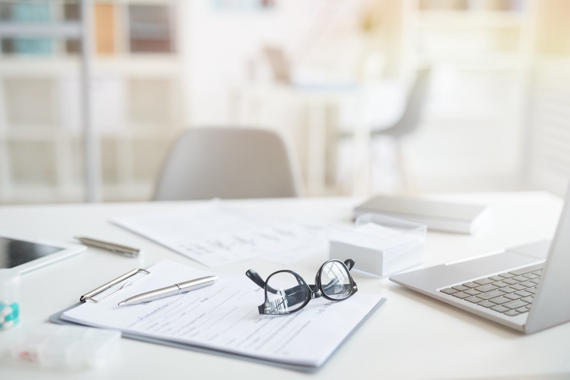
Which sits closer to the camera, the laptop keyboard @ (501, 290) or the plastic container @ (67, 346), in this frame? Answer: the plastic container
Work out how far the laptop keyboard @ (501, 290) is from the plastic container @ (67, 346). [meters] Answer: around 0.46 m
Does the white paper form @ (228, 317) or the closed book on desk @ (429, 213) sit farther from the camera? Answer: the closed book on desk
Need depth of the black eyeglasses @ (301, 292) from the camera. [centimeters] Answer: around 90 cm
